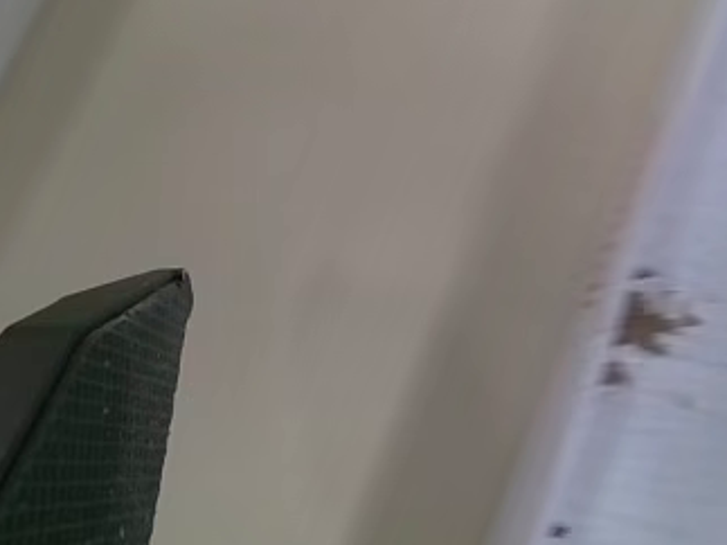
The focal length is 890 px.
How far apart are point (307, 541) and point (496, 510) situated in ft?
0.097

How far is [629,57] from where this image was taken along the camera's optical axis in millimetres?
149

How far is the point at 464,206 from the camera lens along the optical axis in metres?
0.145

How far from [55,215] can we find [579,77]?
88 mm

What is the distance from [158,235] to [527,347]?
0.061 m

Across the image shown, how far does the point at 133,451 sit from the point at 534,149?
0.087 metres

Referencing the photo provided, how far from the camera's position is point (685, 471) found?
0.140 m

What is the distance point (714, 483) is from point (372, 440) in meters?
0.055

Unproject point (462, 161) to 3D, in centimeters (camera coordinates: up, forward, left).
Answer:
(1.8, 14.6, -1.6)

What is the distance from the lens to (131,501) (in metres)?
0.084

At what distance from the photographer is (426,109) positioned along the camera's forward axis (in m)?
0.146

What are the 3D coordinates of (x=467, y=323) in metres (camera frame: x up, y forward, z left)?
(-0.008, 0.143, -0.017)

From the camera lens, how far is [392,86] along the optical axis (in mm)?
146

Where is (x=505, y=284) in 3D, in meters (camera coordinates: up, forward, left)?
(-0.002, 0.144, -0.023)

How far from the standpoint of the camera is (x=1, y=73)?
142 mm

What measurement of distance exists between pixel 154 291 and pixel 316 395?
51 mm

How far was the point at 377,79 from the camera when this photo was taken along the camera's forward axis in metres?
0.147

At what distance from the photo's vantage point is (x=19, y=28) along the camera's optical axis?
0.465ft
